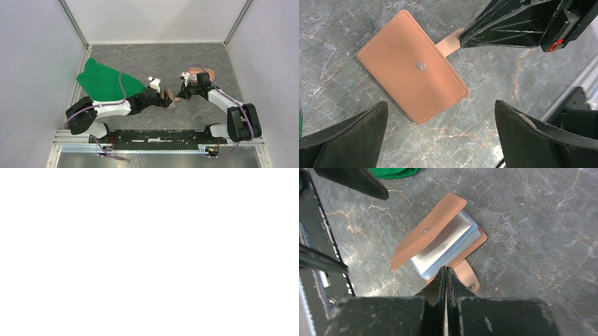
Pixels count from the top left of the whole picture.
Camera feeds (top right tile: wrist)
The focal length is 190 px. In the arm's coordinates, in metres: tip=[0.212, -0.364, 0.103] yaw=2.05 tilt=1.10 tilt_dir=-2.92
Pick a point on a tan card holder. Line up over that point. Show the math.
Tan card holder: pixel (414, 73)
Spot straight below the gripper: (415, 107)
Gap right in the picture ≈ -0.008 m
Gap up in the picture ≈ 0.034 m
Picture right, in the arm's axes = (cos(yaw), sin(yaw)) = (cos(2.05), sin(2.05)) = (-0.461, 0.887)
Picture up, in the arm's axes = (-sin(yaw), cos(yaw)) = (-0.887, -0.461)
Move = gap right × picture right + gap up × picture up = -0.008 × (-0.461, 0.887) + 0.034 × (-0.887, -0.461) = (-0.026, -0.023) m
Goal = tip + move = (0.212, -0.364) + (-0.026, -0.023) = (0.186, -0.387) m
Distance to move = √((-0.026)² + (-0.023)²) = 0.035 m
Lined up before the move (within 0.02 m)? 0.035 ≥ 0.02, so no
